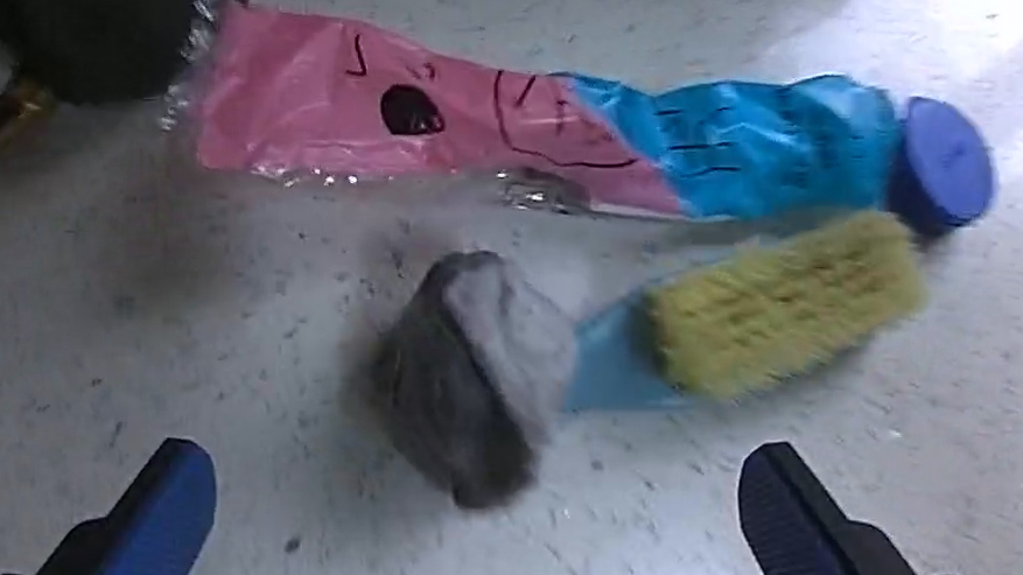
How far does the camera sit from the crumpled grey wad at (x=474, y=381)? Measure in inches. 5.8
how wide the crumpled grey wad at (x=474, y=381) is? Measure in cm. 4.5
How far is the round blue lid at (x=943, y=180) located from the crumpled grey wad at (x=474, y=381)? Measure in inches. 6.6
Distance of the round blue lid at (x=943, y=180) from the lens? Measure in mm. 195
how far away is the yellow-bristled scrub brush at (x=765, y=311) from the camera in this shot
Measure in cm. 17.0
